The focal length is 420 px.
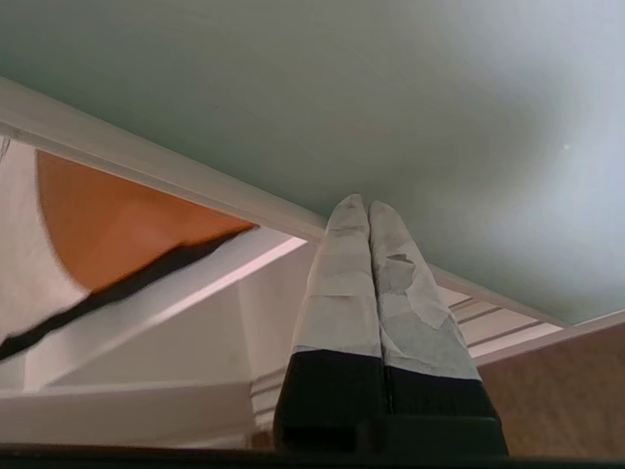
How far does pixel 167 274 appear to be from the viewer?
391mm

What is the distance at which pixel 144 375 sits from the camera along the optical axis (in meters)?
0.737

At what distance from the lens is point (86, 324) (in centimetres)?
50.6

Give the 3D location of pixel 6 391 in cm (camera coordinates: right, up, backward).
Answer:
(-41.4, -21.3, -57.4)

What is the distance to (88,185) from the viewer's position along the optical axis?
0.328m

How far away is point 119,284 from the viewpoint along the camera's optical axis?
37.2cm

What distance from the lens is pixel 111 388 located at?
27.46 inches

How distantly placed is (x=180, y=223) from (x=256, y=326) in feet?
2.318

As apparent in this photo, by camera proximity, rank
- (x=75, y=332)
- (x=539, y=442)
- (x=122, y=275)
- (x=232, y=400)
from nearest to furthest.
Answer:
(x=122, y=275) < (x=75, y=332) < (x=539, y=442) < (x=232, y=400)

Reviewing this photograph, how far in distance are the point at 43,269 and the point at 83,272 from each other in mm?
43

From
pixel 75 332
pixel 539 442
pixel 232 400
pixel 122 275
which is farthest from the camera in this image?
pixel 232 400

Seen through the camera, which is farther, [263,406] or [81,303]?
[263,406]

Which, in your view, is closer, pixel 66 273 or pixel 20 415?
pixel 66 273

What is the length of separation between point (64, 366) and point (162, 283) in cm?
22.4

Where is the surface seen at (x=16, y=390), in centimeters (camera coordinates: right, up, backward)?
(-40.7, -21.5, -58.2)

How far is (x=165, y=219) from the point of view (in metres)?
0.297

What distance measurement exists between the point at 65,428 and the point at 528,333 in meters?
0.716

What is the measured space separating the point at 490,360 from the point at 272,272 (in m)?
0.489

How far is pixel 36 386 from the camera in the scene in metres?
0.572

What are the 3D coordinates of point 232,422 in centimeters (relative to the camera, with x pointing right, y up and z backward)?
(-16.4, -38.8, -86.6)

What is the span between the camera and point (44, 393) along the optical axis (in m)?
0.616

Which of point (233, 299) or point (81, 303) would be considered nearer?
point (81, 303)

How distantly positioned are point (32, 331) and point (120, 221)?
20.1 cm
